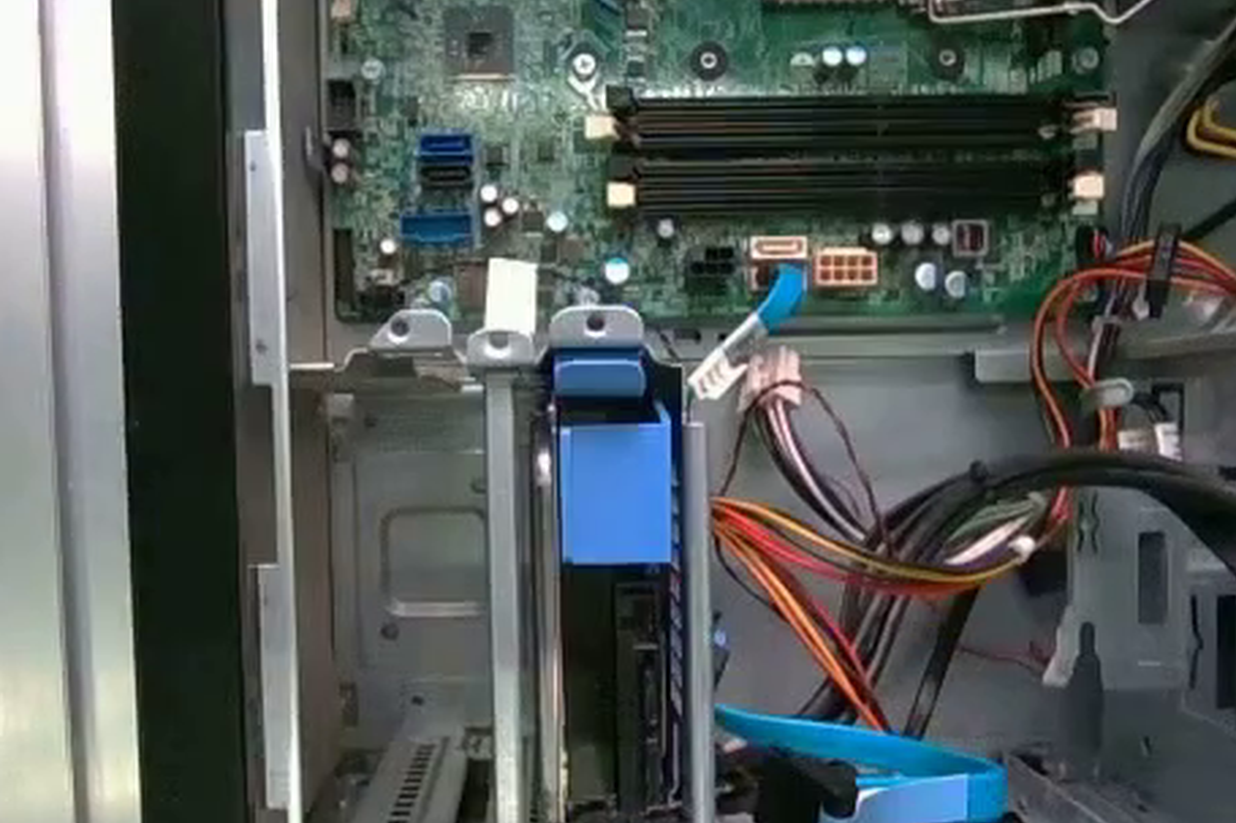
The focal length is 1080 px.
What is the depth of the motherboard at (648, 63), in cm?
33.7
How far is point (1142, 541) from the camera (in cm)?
29.8
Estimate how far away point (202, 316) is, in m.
0.182
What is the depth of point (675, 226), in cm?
33.3
